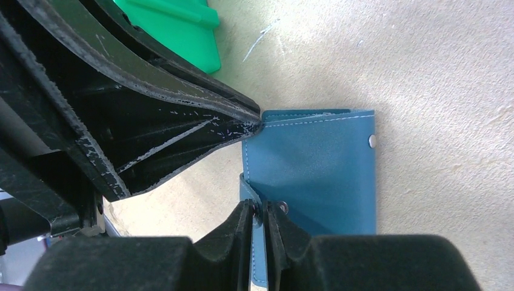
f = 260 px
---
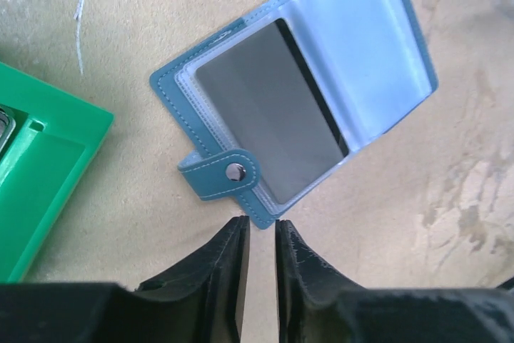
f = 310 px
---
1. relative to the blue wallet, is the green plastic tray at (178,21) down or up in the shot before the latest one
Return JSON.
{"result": "up"}
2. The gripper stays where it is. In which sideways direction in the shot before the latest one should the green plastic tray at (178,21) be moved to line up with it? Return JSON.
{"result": "right"}
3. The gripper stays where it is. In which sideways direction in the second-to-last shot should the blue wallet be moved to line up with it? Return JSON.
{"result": "left"}
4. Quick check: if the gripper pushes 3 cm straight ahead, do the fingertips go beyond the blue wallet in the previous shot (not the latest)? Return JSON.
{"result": true}
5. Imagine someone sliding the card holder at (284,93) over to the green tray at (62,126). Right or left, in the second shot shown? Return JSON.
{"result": "left"}
